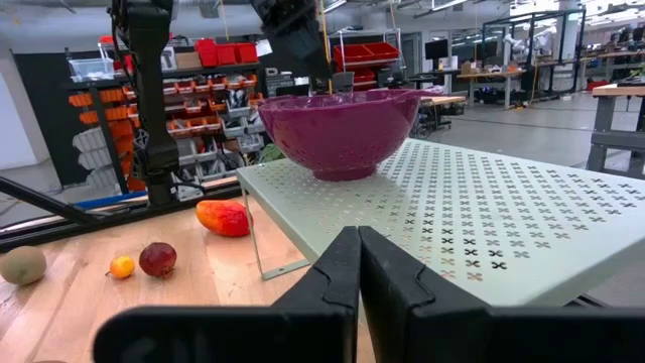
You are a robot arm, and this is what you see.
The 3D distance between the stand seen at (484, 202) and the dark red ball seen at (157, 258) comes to 42.1 cm.
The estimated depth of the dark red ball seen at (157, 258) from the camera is 45.1 cm.
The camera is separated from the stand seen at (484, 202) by 22.3 cm.
